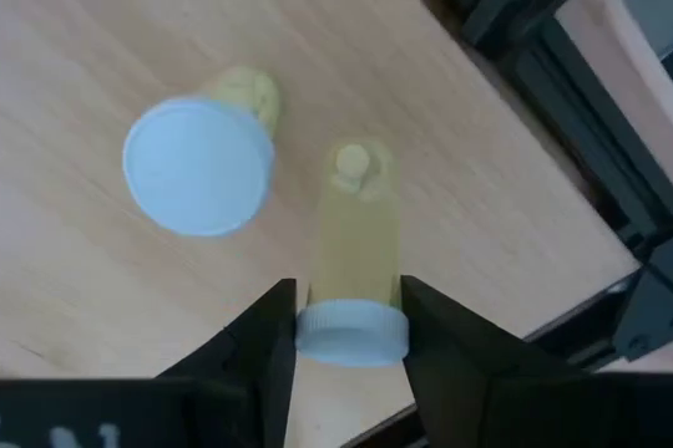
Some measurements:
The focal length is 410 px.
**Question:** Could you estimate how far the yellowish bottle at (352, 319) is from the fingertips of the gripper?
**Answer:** 2.4 cm

